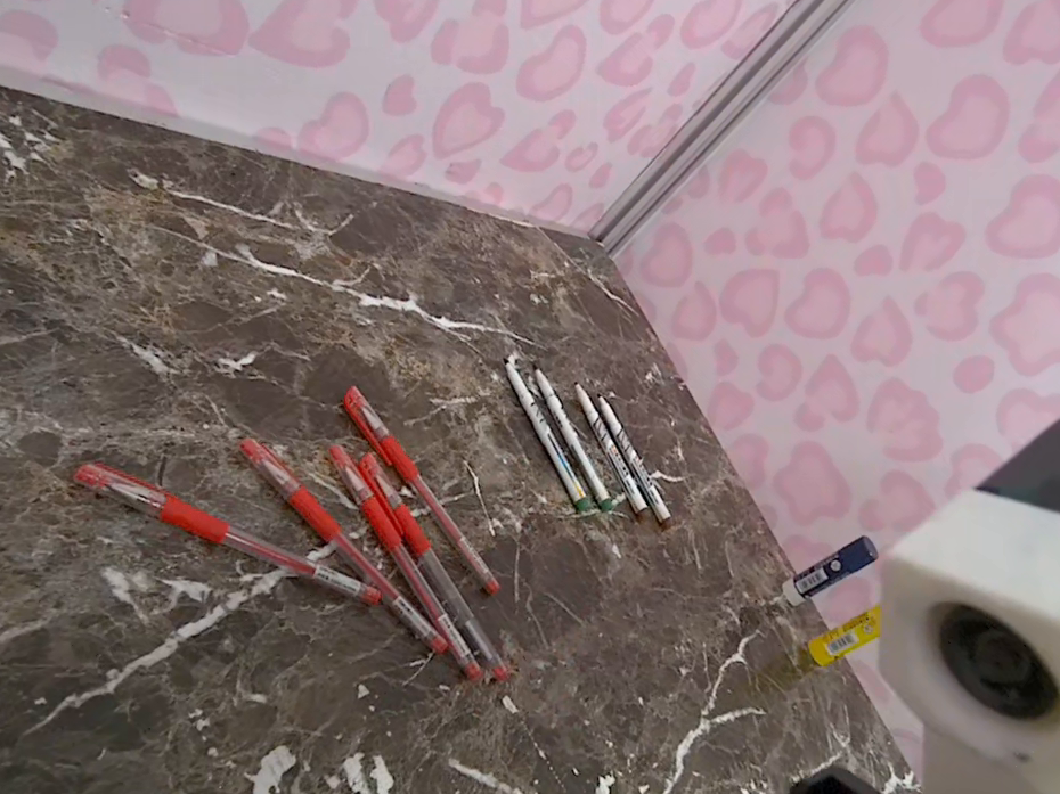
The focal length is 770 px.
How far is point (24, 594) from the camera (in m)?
0.304
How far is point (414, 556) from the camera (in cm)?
45.5
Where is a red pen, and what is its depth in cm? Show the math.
Location: (385, 444)
Edge pixels: (347, 394), (496, 591)
Span in the image = √((496 − 347)² + (591 − 394)²) = 247 px
Actual span ≈ 14.7 cm
Distance = focal length × actual span ÷ span in the image = 770 × 14.7 ÷ 247 = 45.8 cm
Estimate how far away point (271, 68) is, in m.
0.539
